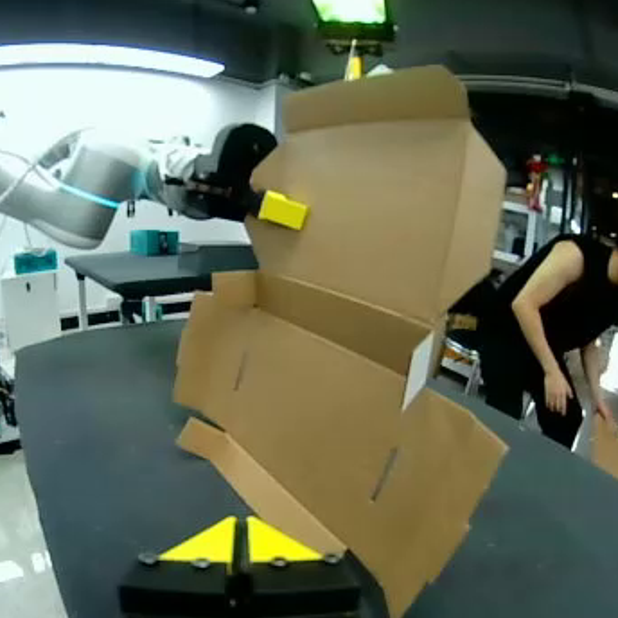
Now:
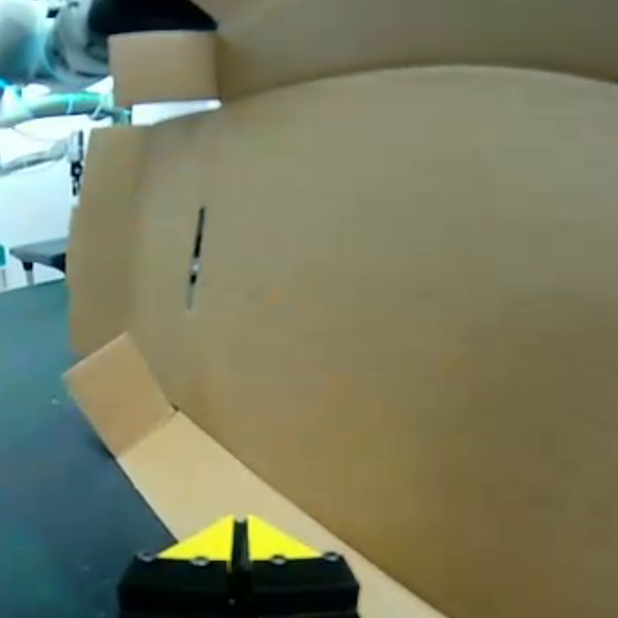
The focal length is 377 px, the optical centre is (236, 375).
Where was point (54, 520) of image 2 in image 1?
[186, 476]
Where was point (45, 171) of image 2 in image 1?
hidden
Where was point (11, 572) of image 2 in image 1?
[172, 492]
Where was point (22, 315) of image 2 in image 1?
[122, 358]
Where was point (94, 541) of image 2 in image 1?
[202, 483]
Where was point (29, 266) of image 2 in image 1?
[81, 277]
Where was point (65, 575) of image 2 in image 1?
[194, 493]
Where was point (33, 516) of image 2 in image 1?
[176, 475]
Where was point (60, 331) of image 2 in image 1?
[156, 378]
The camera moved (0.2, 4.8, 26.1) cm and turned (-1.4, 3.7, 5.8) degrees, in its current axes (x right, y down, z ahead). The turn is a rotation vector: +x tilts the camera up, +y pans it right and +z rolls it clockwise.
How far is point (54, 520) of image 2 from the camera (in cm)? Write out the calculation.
In image 1: (186, 476)
Lens distortion: too large to triangulate
Depth by eye ≈ 12.5 cm
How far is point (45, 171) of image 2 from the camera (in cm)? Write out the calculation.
In image 1: hidden, so can't triangulate
Depth by eye ≈ 209.3 cm
